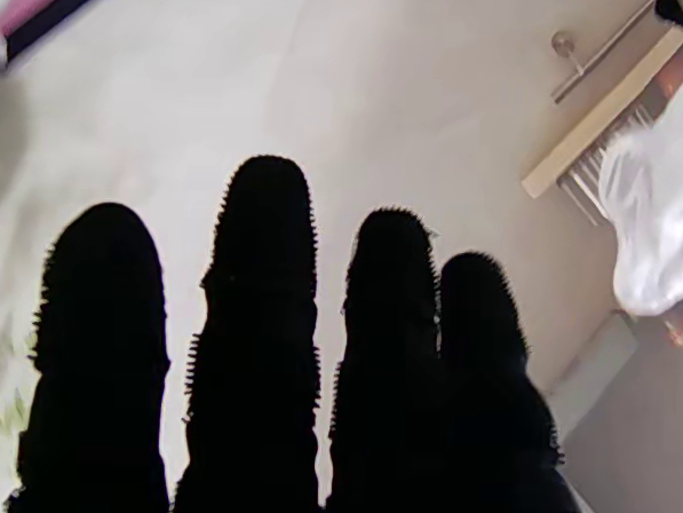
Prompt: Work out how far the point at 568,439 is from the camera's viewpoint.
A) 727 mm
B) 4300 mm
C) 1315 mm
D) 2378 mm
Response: A)

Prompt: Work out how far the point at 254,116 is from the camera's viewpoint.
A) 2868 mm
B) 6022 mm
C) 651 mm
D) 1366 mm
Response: C)

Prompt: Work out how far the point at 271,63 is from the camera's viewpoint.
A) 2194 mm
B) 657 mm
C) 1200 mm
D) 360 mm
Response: B)

